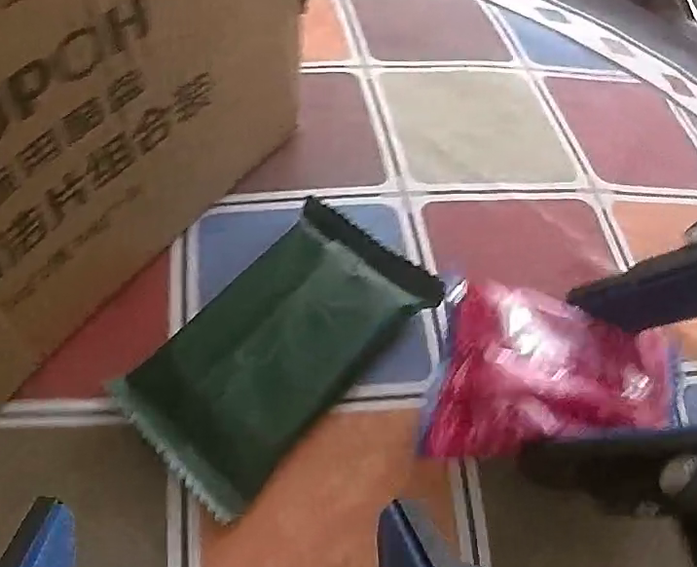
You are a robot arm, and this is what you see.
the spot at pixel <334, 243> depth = 18.2 centimeters.
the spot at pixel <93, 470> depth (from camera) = 15.0 centimeters.
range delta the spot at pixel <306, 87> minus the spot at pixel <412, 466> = 8.4 centimeters.
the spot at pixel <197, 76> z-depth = 15.3 centimeters.
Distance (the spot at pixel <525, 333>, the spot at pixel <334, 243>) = 6.7 centimeters.
